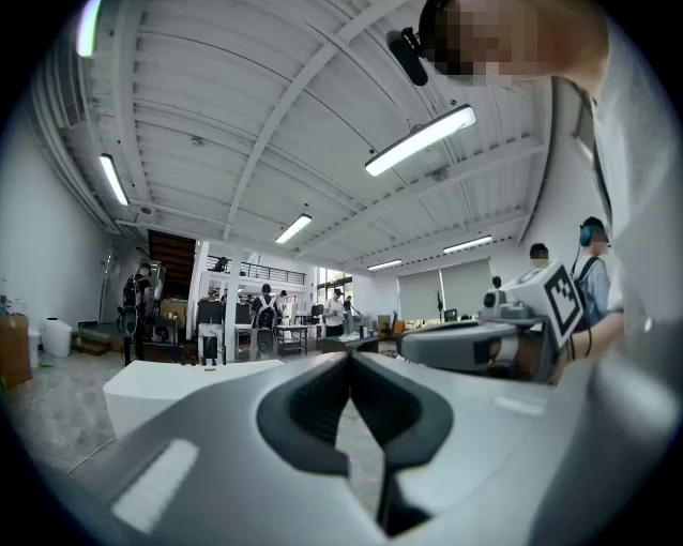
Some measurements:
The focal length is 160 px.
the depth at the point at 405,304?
519.7 centimetres
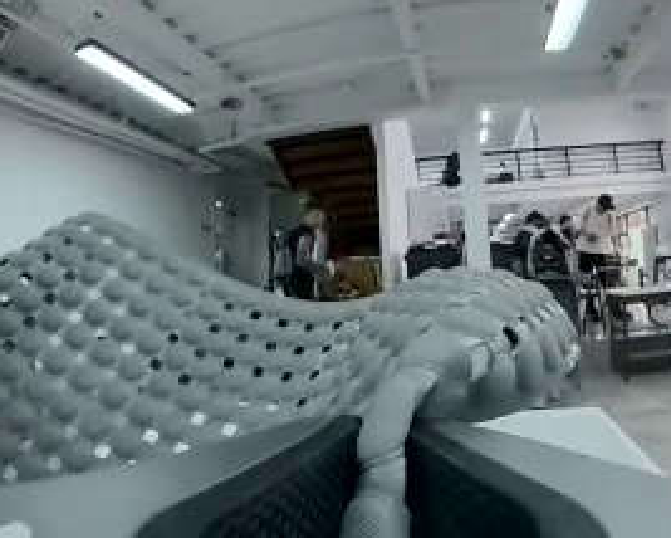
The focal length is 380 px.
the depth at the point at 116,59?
224.1 centimetres
